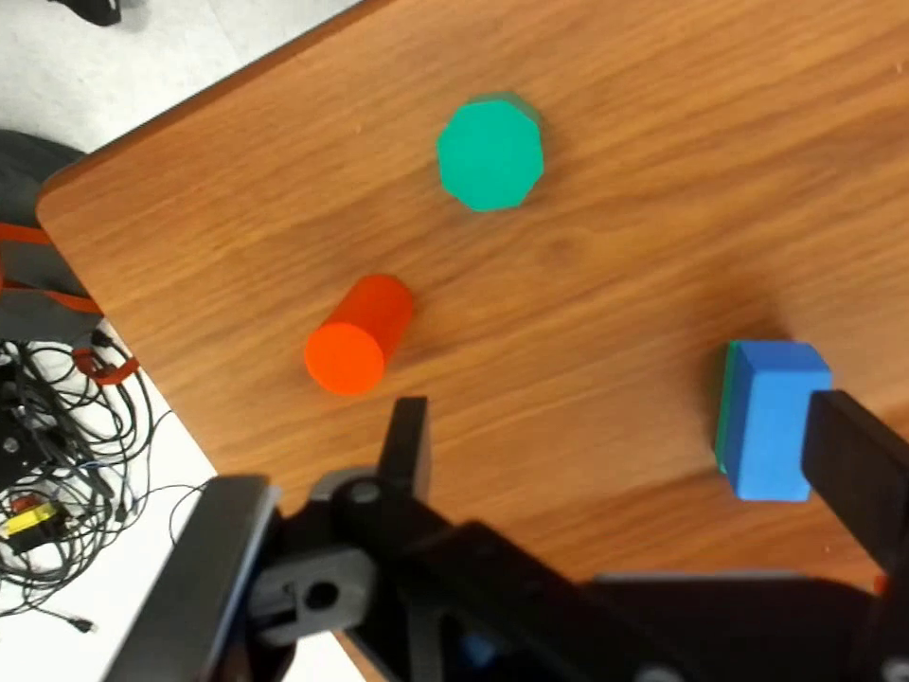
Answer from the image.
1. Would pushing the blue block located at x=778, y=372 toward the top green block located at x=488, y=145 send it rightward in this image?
No.
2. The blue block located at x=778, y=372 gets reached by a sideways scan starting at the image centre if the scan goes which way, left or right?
Right.
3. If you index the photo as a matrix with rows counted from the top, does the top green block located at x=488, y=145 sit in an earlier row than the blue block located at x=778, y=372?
Yes.
